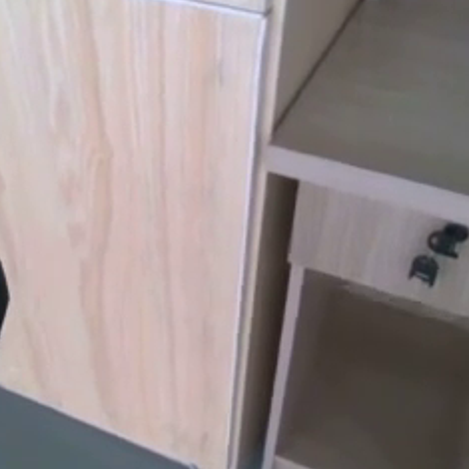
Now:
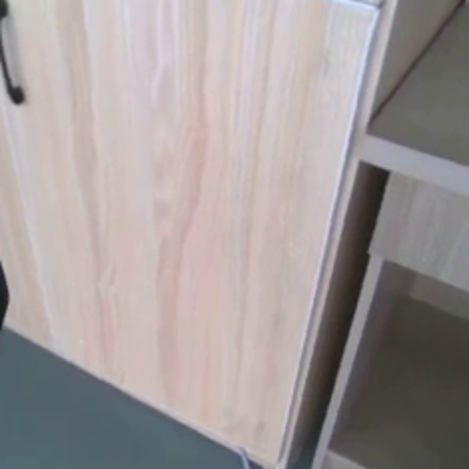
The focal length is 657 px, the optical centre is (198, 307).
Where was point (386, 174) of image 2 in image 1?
[295, 183]
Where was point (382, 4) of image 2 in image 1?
[268, 12]
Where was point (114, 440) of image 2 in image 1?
[60, 466]
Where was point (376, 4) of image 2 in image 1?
[262, 13]
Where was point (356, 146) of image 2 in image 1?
[261, 157]
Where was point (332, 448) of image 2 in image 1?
[279, 453]
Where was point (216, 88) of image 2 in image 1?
[114, 107]
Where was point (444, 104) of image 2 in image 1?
[347, 107]
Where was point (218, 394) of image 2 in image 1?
[159, 411]
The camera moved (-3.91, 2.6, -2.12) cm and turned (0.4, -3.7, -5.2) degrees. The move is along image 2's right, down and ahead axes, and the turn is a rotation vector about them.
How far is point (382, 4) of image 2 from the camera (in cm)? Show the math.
Same point in image 1: (268, 12)
Lens distortion: small
Without the rotation = (268, 12) rotated by (-0.4, 3.7, 5.2) degrees = (337, 24)
Disparity in x = 337 − 382 = -45 px
Pixels from centre = 337 − 198 = 139 px
Depth = (focal length × move right − pixels from centre × move ahead) / disparity = (657 × (-3.91) − 139 × (-2.12)) / (-45) = (-2568.87 − (-294.68)) / (-45) = -2274.19 / (-45) = 50.5 cm
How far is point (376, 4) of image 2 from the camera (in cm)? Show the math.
Same point in image 1: (262, 13)
Lens distortion: small
Without the rotation = (262, 13) rotated by (-0.4, 3.7, 5.2) degrees = (331, 25)
Disparity in x = 331 − 376 = -45 px
Pixels from centre = 331 − 198 = 133 px
Depth = (focal length × move right − pixels from centre × move ahead) / disparity = (657 × (-3.91) − 133 × (-2.12)) / (-45) = (-2568.87 − (-281.96)) / (-45) = -2286.91 / (-45) = 50.8 cm
